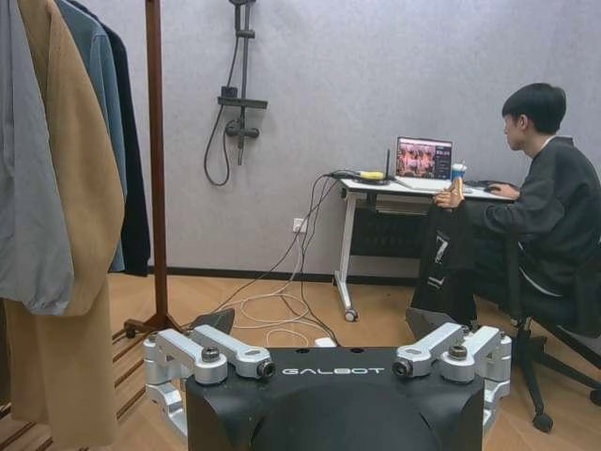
Query: Which has more distance from the camera: the dark cloth located at (442, 262) or the garment located at (132, 188)?
A. the dark cloth
B. the garment
Result: A
Query: So how far away from us is the surface at (540, 140) in this picture?
A. 2.7 m
B. 1.4 m
C. 10.1 m
D. 5.2 m
Result: B
Query: What is the distance between the dark cloth located at (442, 262) and the garment located at (132, 188), measured point to point?
A. 1.2 m
B. 2.0 m
C. 5.5 m
D. 3.3 m
Result: A
Query: Quick one: depth of the surface at (173, 18)?
A. 2.0 m
B. 0.5 m
C. 1.0 m
D. 4.0 m
Result: A
Query: The surface at (261, 197) — depth?
A. 1.0 m
B. 0.7 m
C. 2.4 m
D. 1.6 m
Result: C
Query: How far away does the surface at (495, 37) sit from the point where this was shot?
A. 2.2 m
B. 4.0 m
Result: A
Query: Please tell me the depth of the surface at (336, 225) as seen from the camera.
A. 4.6 m
B. 2.4 m
C. 16.1 m
D. 8.6 m
Result: B
